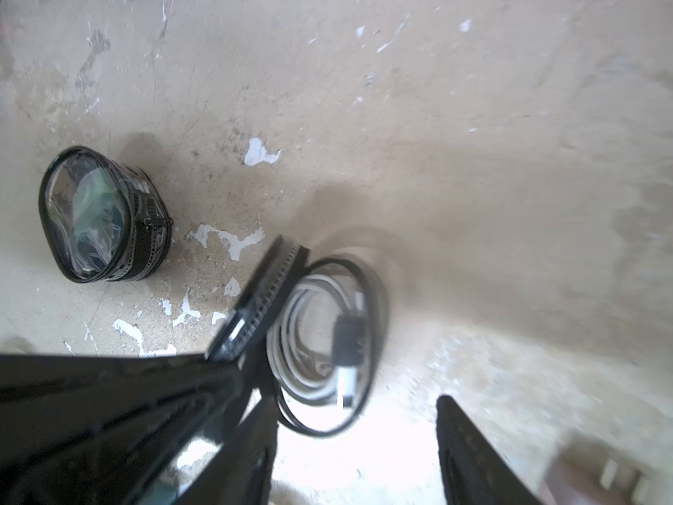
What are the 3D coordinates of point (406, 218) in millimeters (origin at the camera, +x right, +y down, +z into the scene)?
(46, -20, 181)

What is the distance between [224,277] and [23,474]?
148 mm

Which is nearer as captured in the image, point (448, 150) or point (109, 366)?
point (109, 366)

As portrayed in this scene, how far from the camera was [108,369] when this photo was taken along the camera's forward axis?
0.106 meters

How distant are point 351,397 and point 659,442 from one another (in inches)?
6.14

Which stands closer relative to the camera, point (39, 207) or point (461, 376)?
point (461, 376)

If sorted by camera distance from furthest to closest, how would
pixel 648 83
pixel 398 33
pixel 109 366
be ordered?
pixel 398 33
pixel 648 83
pixel 109 366

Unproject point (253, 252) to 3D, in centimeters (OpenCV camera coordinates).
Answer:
(-6.1, 0.0, 21.6)

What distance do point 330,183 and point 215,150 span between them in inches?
4.11

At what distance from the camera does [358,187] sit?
193 millimetres

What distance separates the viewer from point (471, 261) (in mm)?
166

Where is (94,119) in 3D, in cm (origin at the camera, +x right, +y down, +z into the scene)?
(-23.0, -11.8, 28.6)

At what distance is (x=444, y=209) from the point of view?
0.173 m

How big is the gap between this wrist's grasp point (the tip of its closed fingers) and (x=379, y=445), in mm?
103

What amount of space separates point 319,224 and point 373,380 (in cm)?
10.3

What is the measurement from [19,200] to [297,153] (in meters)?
0.313

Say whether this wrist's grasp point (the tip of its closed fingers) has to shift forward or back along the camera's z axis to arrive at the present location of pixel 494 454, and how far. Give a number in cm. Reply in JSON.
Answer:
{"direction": "back", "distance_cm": 2.8}

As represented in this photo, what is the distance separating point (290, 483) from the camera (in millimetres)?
192

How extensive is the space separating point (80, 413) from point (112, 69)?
1.034 ft

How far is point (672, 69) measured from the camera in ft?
0.460

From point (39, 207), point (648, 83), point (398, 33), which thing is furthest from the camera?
point (39, 207)

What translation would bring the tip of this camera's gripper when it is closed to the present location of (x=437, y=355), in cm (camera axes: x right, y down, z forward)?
(5.5, 0.8, 7.3)

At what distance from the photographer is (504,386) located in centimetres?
15.5

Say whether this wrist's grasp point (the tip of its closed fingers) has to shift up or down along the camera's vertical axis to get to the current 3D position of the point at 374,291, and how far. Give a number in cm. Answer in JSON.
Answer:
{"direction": "up", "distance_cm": 2.7}

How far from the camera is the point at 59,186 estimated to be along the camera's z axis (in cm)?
23.6

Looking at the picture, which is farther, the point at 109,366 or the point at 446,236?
the point at 446,236

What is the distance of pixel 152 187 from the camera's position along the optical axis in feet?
0.812
